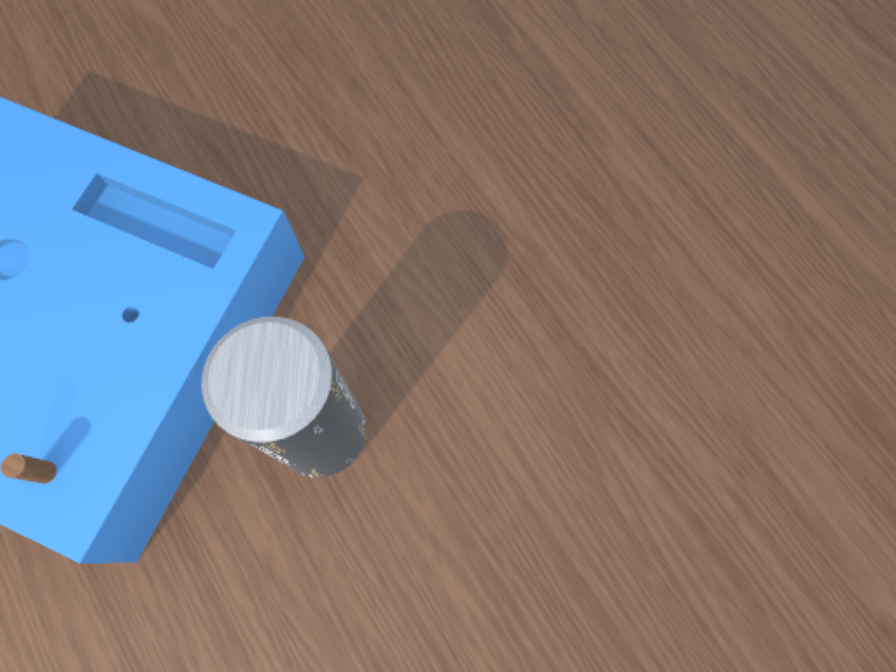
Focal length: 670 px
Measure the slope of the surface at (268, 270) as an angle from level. 90 deg.
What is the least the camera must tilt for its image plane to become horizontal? 18 deg.
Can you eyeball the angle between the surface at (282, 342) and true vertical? 90 deg.
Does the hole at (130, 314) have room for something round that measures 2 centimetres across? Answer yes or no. No.
